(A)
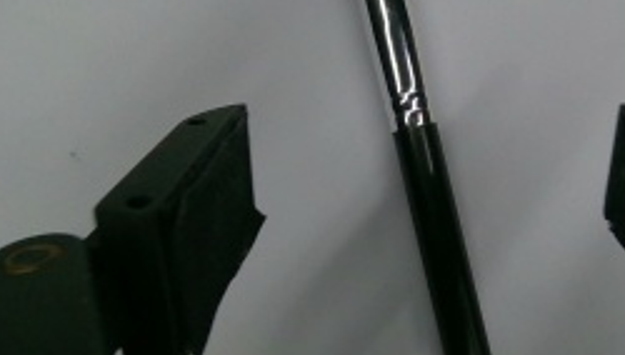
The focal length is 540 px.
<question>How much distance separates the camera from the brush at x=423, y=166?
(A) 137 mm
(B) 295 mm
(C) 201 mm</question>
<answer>(A)</answer>
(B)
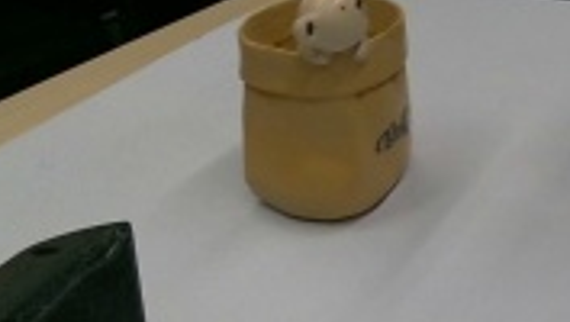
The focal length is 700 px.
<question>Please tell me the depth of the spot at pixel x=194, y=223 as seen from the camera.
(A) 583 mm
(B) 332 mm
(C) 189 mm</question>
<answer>(B)</answer>
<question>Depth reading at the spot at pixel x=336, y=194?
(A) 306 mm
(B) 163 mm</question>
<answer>(A)</answer>
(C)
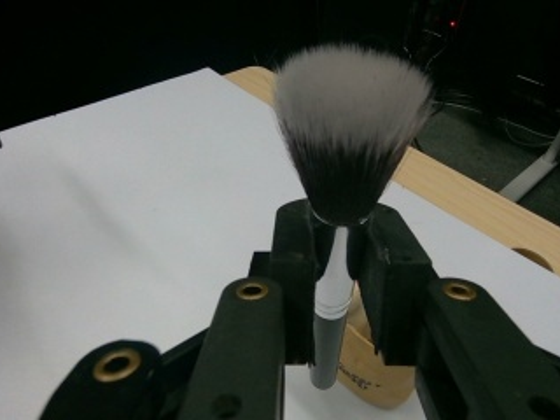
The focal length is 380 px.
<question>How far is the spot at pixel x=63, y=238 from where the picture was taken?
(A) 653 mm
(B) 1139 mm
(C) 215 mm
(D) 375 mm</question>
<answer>(D)</answer>
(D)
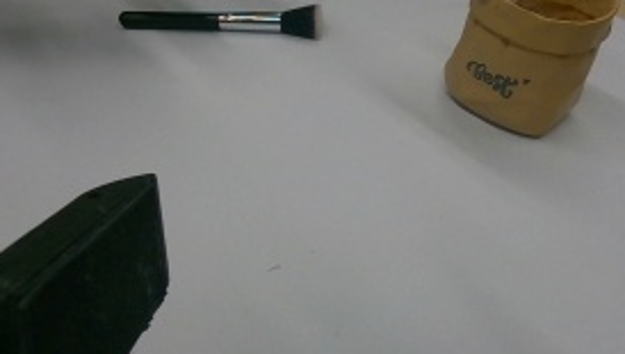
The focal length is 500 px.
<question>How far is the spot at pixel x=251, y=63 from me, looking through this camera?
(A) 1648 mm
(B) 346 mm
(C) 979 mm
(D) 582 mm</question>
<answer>(B)</answer>
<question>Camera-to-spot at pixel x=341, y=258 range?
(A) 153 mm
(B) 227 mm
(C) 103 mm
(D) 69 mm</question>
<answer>(B)</answer>
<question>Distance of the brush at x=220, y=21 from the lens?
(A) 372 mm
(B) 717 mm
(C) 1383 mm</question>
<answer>(A)</answer>
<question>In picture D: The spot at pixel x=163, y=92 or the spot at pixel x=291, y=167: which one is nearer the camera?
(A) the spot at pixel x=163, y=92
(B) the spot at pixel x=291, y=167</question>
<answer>(B)</answer>
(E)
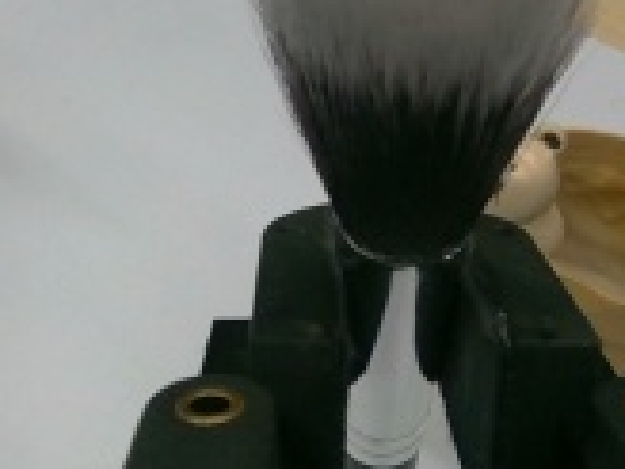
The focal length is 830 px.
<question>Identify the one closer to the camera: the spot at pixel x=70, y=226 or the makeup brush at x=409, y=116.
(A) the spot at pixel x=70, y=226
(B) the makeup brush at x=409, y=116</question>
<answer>(B)</answer>
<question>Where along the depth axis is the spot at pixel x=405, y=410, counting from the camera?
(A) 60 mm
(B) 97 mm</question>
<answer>(B)</answer>
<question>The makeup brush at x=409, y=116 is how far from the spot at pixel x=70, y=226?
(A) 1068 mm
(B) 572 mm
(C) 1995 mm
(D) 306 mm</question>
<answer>(D)</answer>
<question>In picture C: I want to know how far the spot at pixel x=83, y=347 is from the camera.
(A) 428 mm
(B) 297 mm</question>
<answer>(B)</answer>
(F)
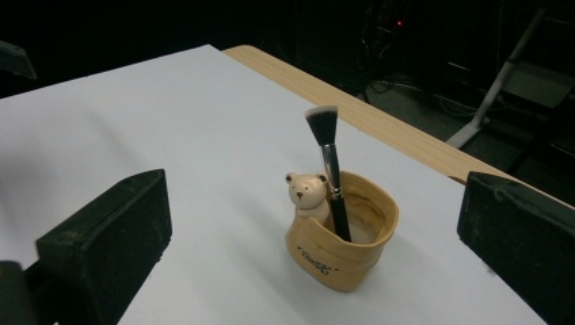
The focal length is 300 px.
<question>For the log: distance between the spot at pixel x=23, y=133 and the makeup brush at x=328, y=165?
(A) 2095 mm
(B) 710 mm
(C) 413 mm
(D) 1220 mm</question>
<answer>(C)</answer>
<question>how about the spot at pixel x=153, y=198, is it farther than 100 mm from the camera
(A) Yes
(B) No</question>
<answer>(B)</answer>
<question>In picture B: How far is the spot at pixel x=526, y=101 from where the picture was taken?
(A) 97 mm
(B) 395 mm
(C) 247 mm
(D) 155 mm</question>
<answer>(B)</answer>
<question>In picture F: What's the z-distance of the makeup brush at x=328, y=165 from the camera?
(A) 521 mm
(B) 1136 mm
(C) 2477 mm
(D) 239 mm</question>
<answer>(D)</answer>
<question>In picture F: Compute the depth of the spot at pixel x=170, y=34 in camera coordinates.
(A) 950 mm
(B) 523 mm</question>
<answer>(A)</answer>
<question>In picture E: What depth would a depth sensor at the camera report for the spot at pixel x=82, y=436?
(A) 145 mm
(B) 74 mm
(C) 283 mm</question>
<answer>(C)</answer>
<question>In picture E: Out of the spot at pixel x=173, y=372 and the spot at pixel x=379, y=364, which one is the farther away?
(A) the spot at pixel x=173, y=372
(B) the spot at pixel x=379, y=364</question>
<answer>(A)</answer>
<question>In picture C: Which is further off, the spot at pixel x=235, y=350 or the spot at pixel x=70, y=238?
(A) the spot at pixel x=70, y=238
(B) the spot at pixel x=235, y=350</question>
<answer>(A)</answer>
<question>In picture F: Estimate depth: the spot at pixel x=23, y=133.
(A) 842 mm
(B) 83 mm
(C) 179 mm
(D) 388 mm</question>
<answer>(D)</answer>
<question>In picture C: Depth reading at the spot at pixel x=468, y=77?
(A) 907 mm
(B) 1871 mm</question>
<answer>(B)</answer>
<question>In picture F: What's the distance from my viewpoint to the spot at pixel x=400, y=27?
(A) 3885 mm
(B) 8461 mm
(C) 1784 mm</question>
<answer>(C)</answer>
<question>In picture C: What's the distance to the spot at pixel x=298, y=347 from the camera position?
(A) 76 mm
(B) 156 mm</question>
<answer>(A)</answer>
